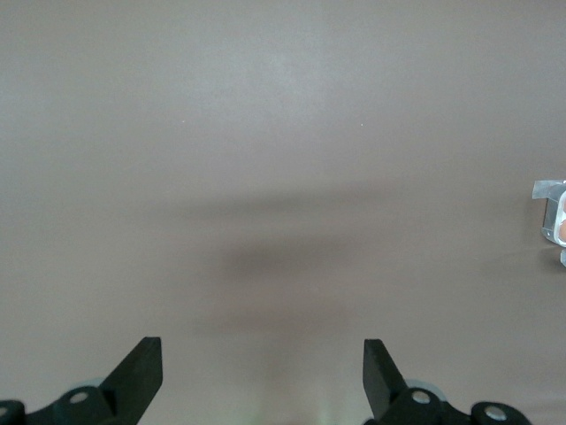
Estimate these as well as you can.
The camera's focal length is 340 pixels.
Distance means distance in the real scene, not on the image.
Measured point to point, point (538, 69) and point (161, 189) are 0.614 m apart.
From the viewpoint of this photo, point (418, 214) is 0.574 m away.
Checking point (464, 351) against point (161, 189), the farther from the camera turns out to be point (464, 351).
